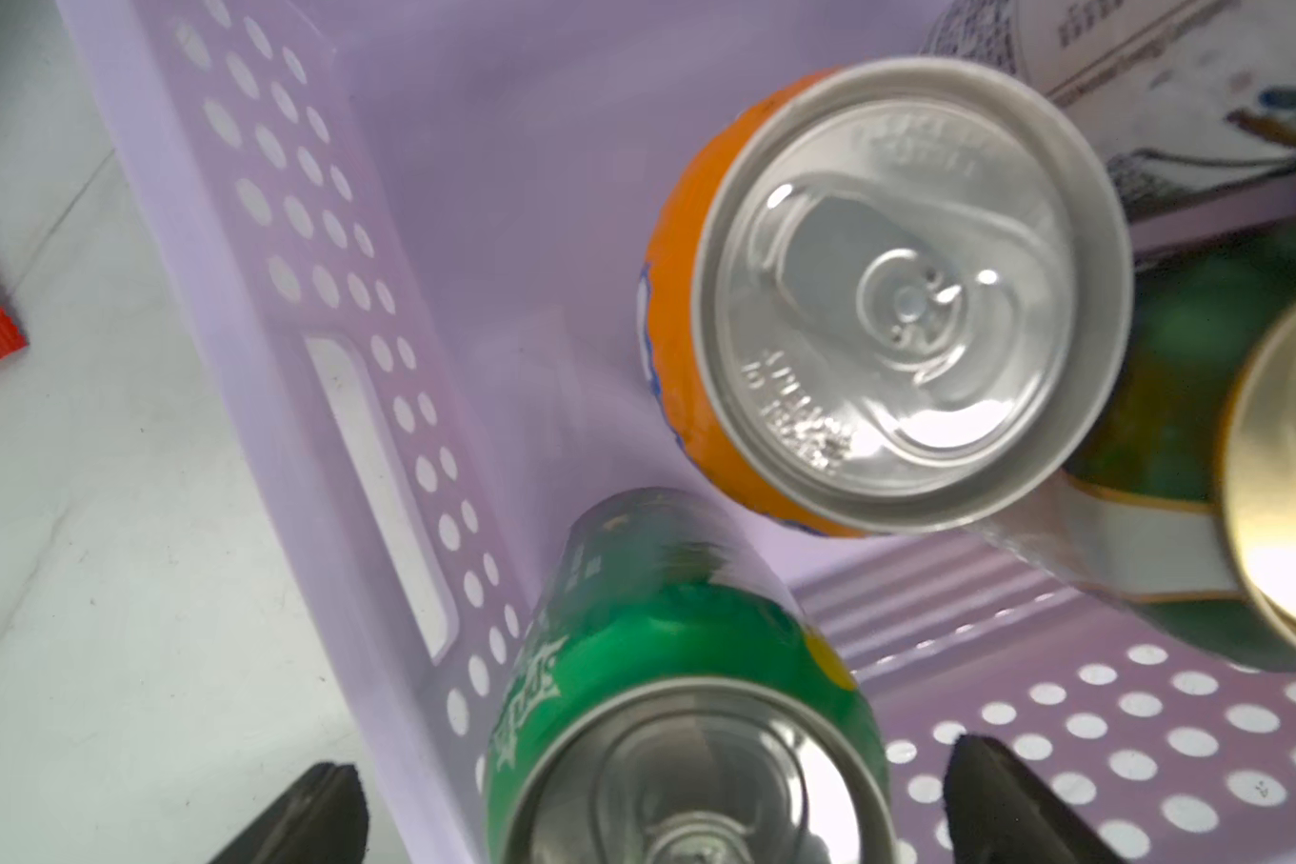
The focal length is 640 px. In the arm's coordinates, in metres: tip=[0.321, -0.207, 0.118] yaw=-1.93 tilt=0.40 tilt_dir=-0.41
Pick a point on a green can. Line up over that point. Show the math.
Green can: pixel (690, 836)
Spot straight below the gripper: (610, 781)
Error right in the picture ~ 0.011 m
Error up in the picture ~ 0.000 m
Picture right, in the arm's axes = (cos(yaw), sin(yaw)) = (cos(-1.93), sin(-1.93)) = (-0.352, -0.936)
Picture up, in the arm's axes = (-sin(yaw), cos(yaw)) = (0.936, -0.352)
Move = error right * picture right + error up * picture up = 0.011 * (-0.352, -0.936) + 0.000 * (0.936, -0.352) = (-0.004, -0.010) m
Goal = tip + move = (0.321, -0.207) + (-0.004, -0.010) = (0.317, -0.217) m
Distance to move = sqrt((-0.004)**2 + (-0.010)**2) = 0.011 m
Lined up to begin with (within 0.02 m)? 0.011 < 0.02, so yes
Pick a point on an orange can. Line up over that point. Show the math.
Orange can: pixel (908, 292)
Spot straight below the gripper: (610, 781)
Error right in the picture ~ 0.037 m
Error up in the picture ~ 0.065 m
Picture right, in the arm's axes = (cos(yaw), sin(yaw)) = (cos(-1.93), sin(-1.93)) = (-0.352, -0.936)
Picture up, in the arm's axes = (-sin(yaw), cos(yaw)) = (0.936, -0.352)
Move = error right * picture right + error up * picture up = 0.037 * (-0.352, -0.936) + 0.065 * (0.936, -0.352) = (0.048, -0.058) m
Goal = tip + move = (0.321, -0.207) + (0.048, -0.058) = (0.369, -0.265) m
Distance to move = sqrt(0.048**2 + (-0.058)**2) = 0.075 m
Lined up to begin with (within 0.02 m)? 0.075 >= 0.02, so no
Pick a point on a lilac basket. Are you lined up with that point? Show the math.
Lilac basket: pixel (285, 175)
Spot straight below the gripper: (610, 781)
Error right in the picture ~ -0.067 m
Error up in the picture ~ 0.096 m
Picture right, in the arm's axes = (cos(yaw), sin(yaw)) = (cos(-1.93), sin(-1.93)) = (-0.352, -0.936)
Picture up, in the arm's axes = (-sin(yaw), cos(yaw)) = (0.936, -0.352)
Move = error right * picture right + error up * picture up = -0.067 * (-0.352, -0.936) + 0.096 * (0.936, -0.352) = (0.113, 0.029) m
Goal = tip + move = (0.321, -0.207) + (0.113, 0.029) = (0.434, -0.178) m
Distance to move = sqrt(0.113**2 + 0.029**2) = 0.117 m
Lined up (within 0.02 m)? 0.117 >= 0.02, so no
